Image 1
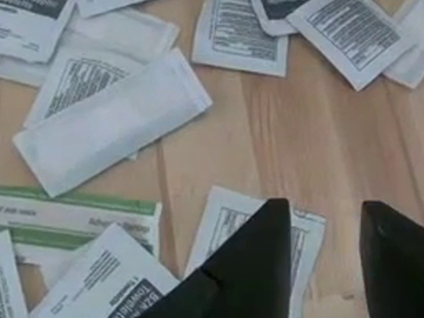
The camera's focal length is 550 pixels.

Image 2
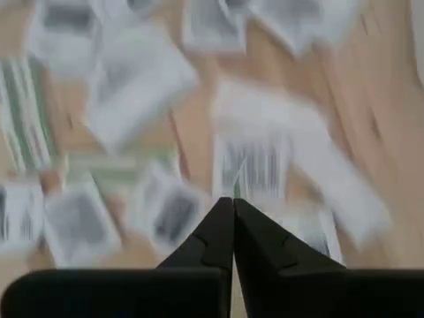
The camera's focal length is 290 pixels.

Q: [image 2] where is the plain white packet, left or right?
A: left
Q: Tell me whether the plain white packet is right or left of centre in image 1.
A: left
